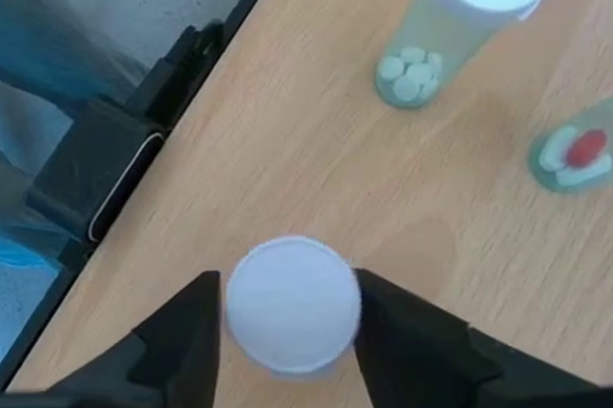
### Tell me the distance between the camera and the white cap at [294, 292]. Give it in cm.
8.4

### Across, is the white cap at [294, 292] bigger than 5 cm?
no

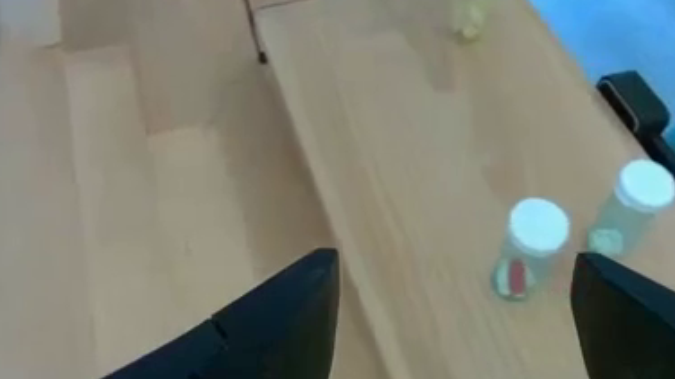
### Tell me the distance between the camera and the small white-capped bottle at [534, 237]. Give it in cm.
25.2

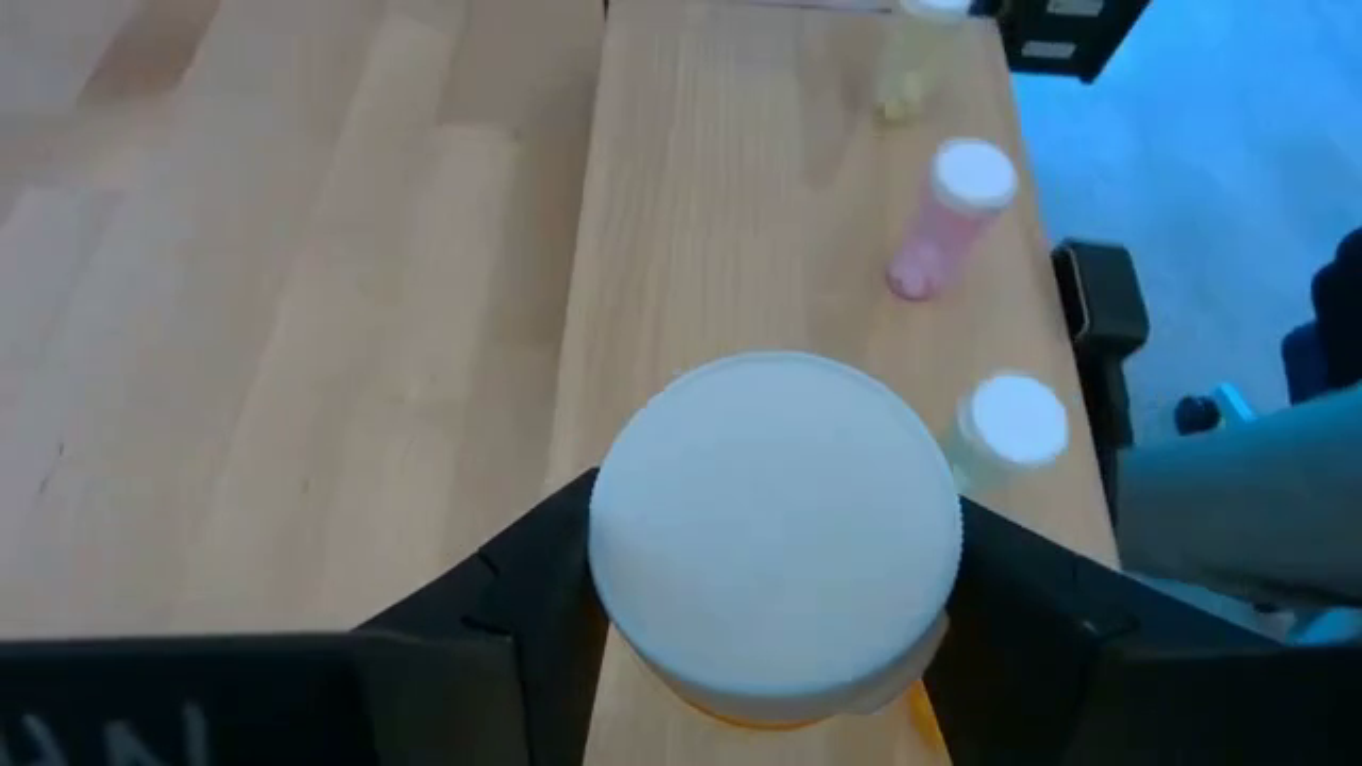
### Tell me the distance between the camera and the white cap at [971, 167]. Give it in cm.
22.3

